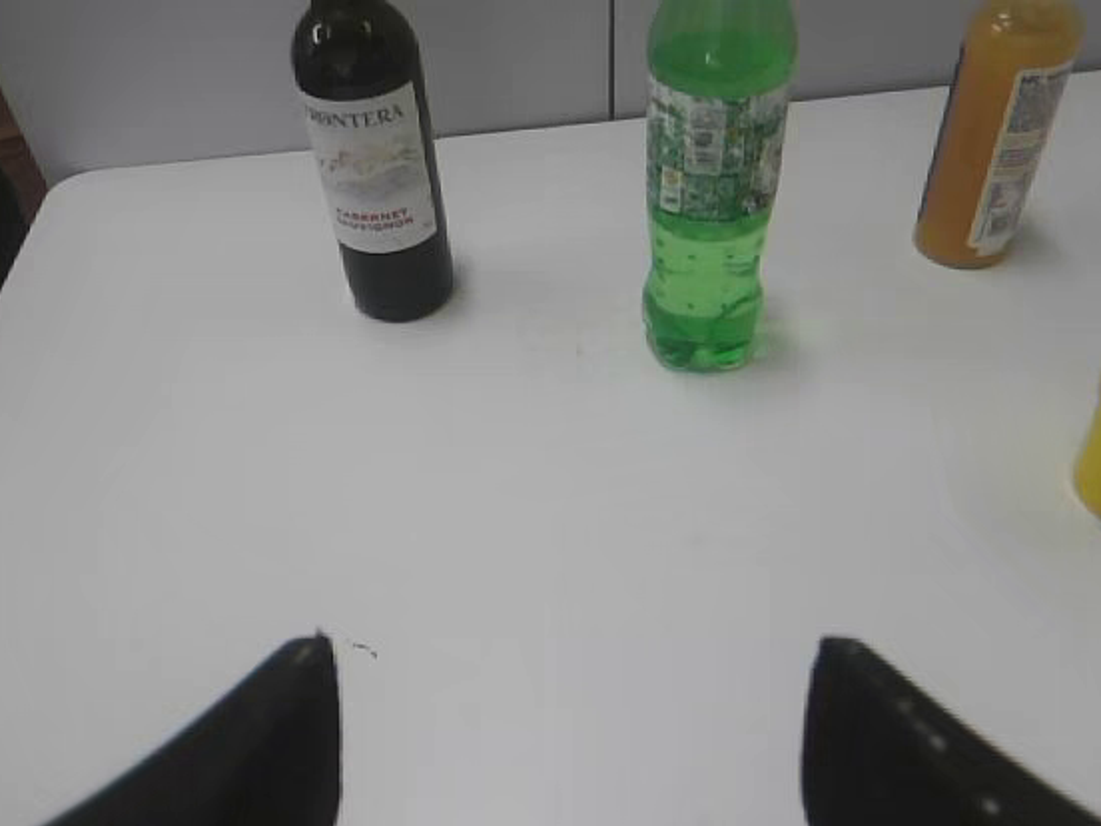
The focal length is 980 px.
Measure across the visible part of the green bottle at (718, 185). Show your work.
True size ~ 5.4 cm
Edges: (648, 184), (774, 186)
Size in the image = sqrt((774 - 648)**2 + (186 - 184)**2) = 126 px
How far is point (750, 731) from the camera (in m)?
0.376
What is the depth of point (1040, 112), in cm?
48.8
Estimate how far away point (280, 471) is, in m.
0.474
